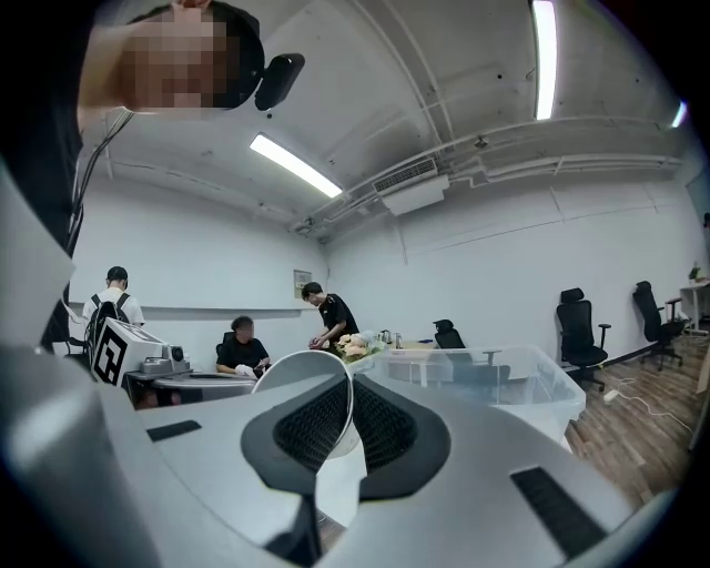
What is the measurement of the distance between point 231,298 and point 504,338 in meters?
3.817

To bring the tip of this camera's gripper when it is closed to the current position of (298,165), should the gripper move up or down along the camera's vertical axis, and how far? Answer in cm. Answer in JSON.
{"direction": "up", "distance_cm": 135.0}

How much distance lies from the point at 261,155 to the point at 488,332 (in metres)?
3.874

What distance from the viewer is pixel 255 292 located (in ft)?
7.743

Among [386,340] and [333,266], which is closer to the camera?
[386,340]

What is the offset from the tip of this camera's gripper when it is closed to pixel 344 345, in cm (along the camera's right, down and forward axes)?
(-4.0, 23.3, 68.8)

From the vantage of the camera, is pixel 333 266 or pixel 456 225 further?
pixel 333 266

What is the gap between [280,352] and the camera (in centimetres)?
253.2

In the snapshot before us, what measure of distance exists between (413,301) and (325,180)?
2131 mm

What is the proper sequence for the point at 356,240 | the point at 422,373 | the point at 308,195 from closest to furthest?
the point at 422,373
the point at 308,195
the point at 356,240

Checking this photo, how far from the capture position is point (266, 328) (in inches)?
95.93

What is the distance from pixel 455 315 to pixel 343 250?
244.8cm

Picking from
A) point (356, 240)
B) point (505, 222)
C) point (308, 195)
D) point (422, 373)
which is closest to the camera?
point (422, 373)

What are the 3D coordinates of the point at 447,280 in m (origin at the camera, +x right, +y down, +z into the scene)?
(1.402, -0.108, 2.317)

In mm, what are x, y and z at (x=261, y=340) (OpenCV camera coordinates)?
(-1424, 810, 2321)

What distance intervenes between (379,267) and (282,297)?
1789 millimetres

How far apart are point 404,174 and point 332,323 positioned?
2109mm

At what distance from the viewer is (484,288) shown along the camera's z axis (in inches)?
78.90

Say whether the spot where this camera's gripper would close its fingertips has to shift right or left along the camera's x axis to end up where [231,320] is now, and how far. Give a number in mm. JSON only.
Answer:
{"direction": "left", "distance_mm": 1720}

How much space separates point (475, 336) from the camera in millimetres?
2015

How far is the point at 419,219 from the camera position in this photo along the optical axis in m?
2.623

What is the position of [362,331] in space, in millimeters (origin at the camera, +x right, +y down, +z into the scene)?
(153, 820, 3066)

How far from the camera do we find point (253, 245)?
2.435 meters

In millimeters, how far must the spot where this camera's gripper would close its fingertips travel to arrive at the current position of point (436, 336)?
2025

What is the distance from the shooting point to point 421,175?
6.084 feet

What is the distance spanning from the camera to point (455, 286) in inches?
88.35

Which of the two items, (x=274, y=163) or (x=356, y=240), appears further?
(x=356, y=240)
